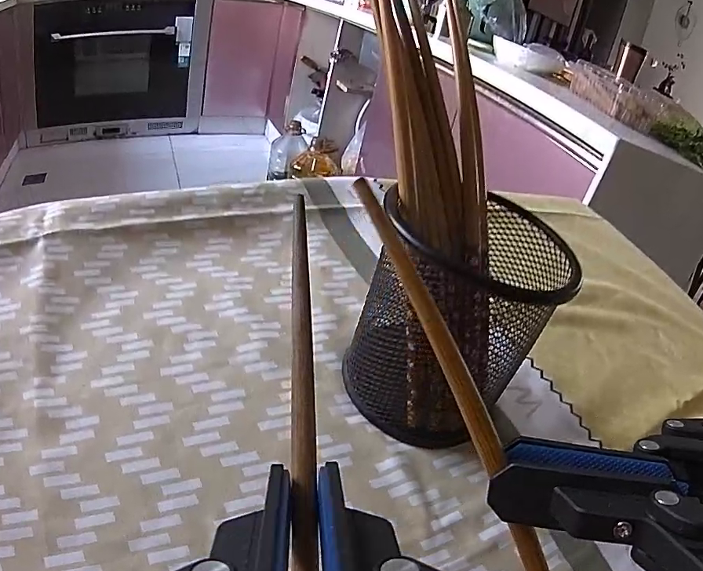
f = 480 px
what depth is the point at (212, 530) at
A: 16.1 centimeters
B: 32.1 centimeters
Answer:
A: 16.1 centimeters
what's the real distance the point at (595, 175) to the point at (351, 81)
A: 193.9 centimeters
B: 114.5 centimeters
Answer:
B: 114.5 centimeters
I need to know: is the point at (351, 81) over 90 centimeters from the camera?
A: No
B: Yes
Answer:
B: Yes
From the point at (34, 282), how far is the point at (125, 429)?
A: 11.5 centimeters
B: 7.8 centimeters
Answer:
A: 11.5 centimeters
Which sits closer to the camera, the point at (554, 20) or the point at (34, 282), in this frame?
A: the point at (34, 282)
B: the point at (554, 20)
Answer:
A: the point at (34, 282)
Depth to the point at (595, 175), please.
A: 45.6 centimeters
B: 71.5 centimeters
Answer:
B: 71.5 centimeters
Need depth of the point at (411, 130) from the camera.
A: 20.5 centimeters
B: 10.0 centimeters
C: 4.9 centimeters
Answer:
A: 20.5 centimeters
